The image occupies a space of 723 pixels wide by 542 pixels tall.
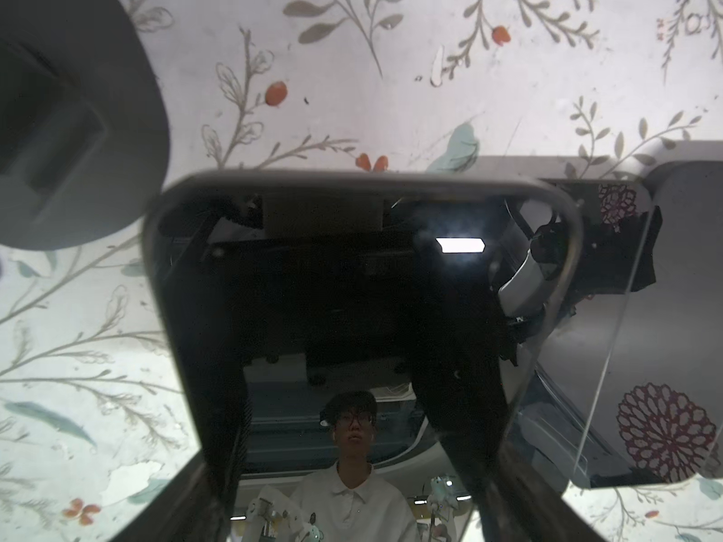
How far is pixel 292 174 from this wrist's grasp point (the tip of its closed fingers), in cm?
8.5

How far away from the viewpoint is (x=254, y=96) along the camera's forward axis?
0.096 meters

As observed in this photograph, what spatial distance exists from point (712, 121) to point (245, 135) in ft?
0.556

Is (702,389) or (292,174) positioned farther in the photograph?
(702,389)

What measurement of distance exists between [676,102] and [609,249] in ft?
0.178

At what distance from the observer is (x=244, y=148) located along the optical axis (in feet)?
0.328

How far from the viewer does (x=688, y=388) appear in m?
0.139

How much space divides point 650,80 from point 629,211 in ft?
0.142

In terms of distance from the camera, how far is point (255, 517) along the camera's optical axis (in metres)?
0.058

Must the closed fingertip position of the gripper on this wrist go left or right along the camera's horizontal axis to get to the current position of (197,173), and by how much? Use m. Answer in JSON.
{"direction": "left", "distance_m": 0.053}

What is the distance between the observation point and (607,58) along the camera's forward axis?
0.340 feet

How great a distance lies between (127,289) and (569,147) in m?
0.168

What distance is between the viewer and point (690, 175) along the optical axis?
0.108 meters

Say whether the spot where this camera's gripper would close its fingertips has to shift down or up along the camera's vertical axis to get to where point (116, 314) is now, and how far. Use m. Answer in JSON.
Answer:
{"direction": "up", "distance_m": 0.035}

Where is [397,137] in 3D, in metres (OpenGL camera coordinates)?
(0.012, 0.043, -0.104)

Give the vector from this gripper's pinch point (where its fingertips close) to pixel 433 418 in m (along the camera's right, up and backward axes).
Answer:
(0.028, -0.001, -0.017)

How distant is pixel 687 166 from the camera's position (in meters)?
0.107

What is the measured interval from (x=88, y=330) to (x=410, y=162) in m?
0.131

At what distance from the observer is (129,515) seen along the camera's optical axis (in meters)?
0.138

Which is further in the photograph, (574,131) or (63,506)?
(63,506)

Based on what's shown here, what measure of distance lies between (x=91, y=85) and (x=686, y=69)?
0.646 feet

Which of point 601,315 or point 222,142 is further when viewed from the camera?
point 601,315

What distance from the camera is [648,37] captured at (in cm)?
10.3

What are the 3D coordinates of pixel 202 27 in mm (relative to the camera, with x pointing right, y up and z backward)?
(-47, 68, -90)

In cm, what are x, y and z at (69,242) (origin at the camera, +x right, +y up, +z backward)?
(-10.0, 0.9, -10.2)
